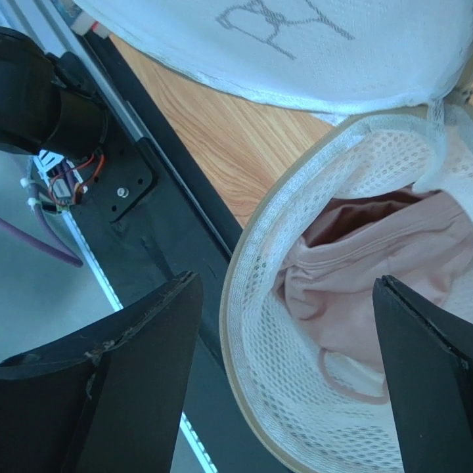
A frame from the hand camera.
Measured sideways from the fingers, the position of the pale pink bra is 0.071 meters to the right.
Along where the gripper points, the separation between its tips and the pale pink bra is 0.089 meters.
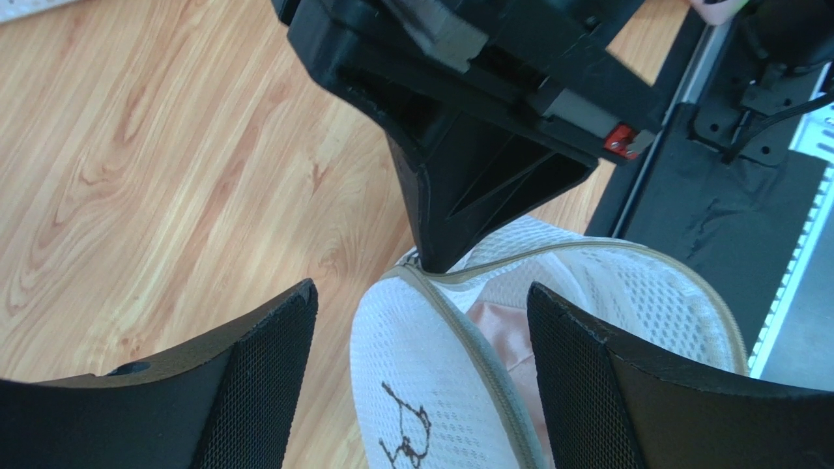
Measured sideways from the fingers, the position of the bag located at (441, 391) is 0.008 meters to the right.
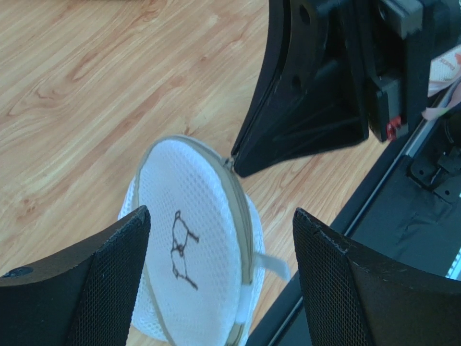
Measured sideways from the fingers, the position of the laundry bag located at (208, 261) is 0.008 meters to the left.
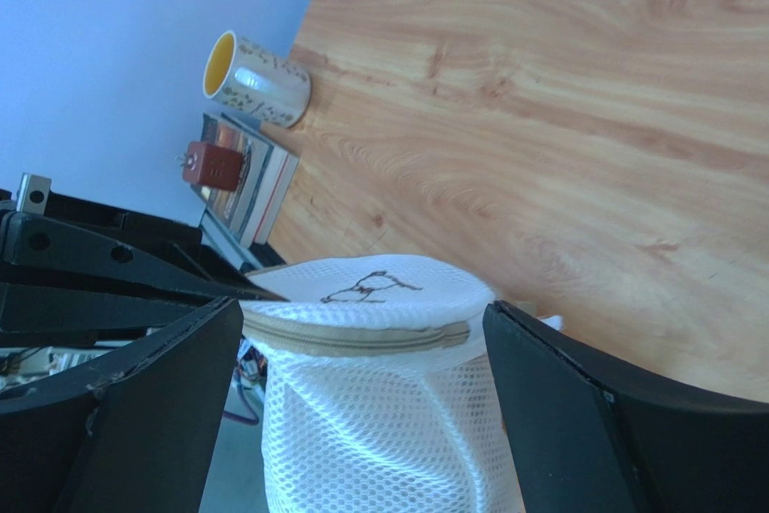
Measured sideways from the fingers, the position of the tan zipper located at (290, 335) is 0.030 meters to the left.
